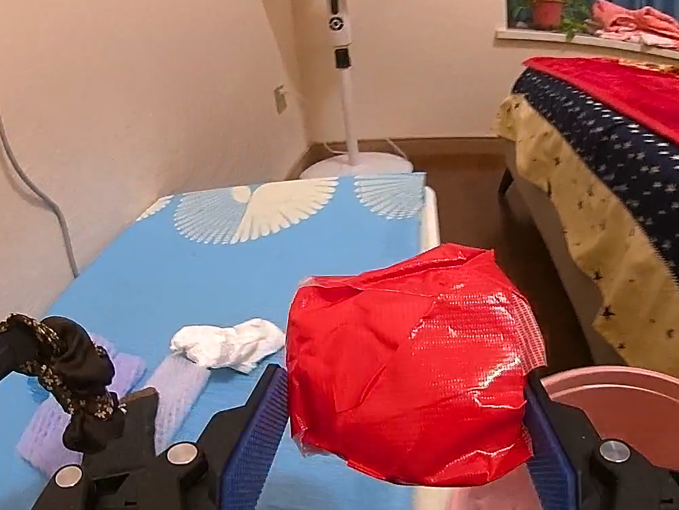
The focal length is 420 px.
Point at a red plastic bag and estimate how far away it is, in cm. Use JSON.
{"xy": [410, 361], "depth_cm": 10.4}
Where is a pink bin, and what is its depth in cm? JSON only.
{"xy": [648, 410], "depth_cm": 29.3}
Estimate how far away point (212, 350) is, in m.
0.318
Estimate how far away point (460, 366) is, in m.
0.102
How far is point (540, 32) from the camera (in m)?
1.307
